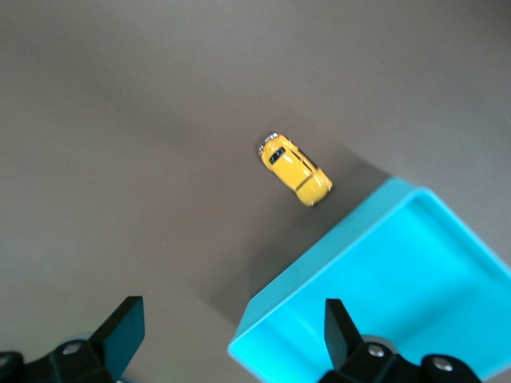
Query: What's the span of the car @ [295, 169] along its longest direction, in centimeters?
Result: 11.1 centimetres
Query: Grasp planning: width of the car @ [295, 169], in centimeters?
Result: 4.4 centimetres
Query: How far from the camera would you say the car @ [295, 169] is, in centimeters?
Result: 39.9 centimetres
